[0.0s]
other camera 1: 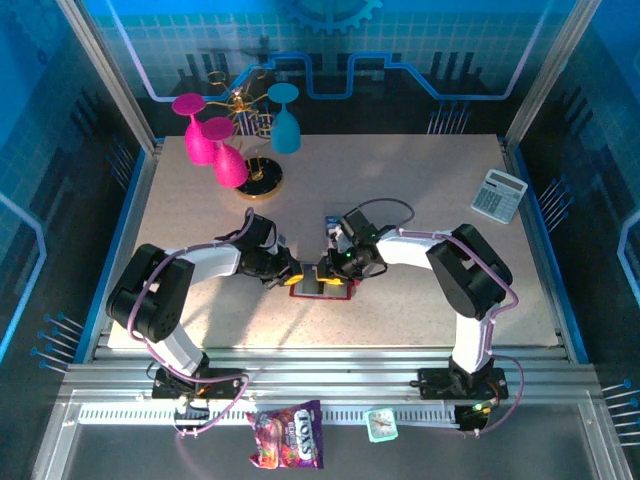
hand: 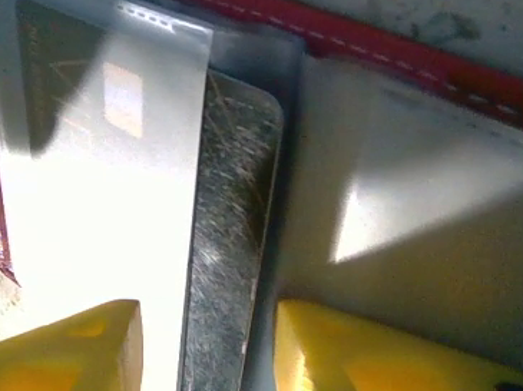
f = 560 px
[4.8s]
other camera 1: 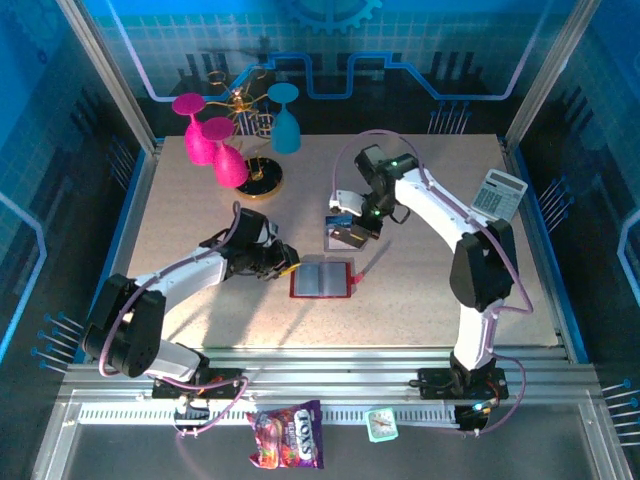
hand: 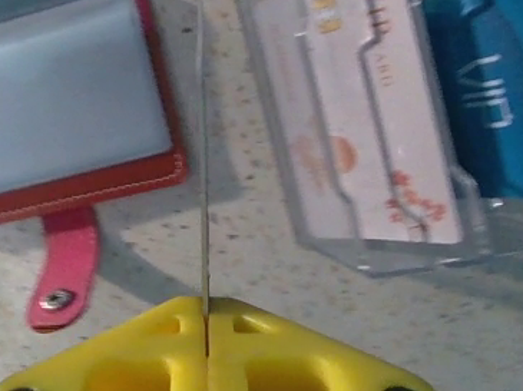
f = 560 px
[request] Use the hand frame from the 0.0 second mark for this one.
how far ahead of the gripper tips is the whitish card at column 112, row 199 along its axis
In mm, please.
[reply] 19 mm.
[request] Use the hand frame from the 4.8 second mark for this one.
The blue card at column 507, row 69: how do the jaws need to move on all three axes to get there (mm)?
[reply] 83 mm to the right; 17 mm up; 75 mm forward.
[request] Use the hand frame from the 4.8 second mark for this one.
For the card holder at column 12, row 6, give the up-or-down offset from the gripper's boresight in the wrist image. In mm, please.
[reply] 18 mm up.
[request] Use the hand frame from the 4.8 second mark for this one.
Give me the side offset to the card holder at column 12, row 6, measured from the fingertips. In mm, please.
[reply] 71 mm to the left.
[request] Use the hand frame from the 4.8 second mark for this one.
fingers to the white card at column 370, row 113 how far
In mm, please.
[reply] 100 mm.
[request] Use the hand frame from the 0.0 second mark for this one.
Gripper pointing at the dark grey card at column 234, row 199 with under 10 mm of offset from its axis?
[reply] No.
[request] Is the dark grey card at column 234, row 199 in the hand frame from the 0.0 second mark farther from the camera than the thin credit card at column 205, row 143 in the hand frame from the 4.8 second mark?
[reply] No.
